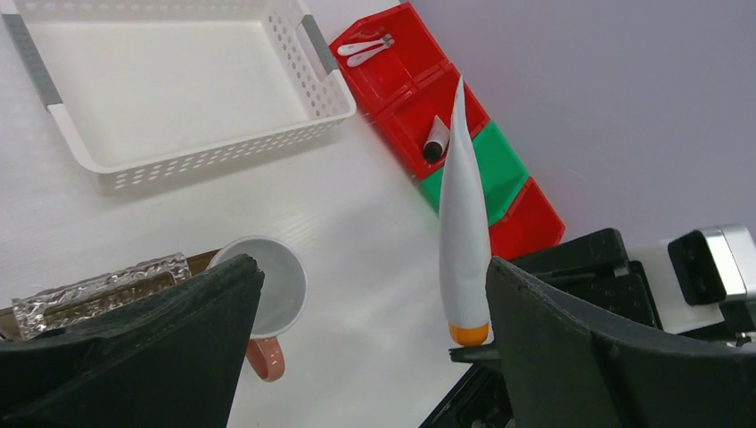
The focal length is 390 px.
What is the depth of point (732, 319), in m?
0.219
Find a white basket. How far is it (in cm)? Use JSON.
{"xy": [182, 85], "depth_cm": 44.8}
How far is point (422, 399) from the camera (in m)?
0.510
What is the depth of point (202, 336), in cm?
10.3
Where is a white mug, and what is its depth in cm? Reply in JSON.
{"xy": [284, 284], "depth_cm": 33.6}
